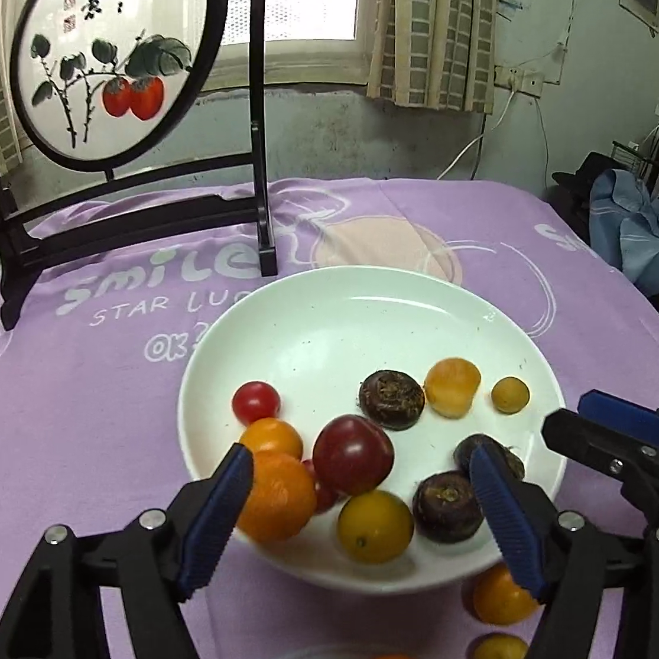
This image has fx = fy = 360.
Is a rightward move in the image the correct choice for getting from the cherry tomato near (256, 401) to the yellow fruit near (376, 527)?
Yes
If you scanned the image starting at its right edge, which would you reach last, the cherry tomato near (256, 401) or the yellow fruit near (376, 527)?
The cherry tomato
